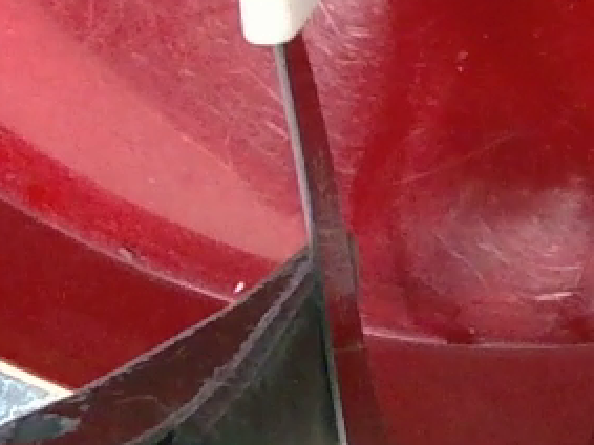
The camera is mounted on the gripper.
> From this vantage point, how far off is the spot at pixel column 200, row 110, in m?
Maybe 0.156 m.
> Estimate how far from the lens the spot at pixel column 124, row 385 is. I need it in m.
Somewhere near 0.094 m.
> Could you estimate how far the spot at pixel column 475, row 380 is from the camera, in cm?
It's roughly 16.0 cm from the lens.
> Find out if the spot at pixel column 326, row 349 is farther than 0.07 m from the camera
Yes.
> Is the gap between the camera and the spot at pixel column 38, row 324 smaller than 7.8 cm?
No.
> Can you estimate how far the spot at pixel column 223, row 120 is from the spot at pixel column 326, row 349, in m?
Close to 0.052 m.
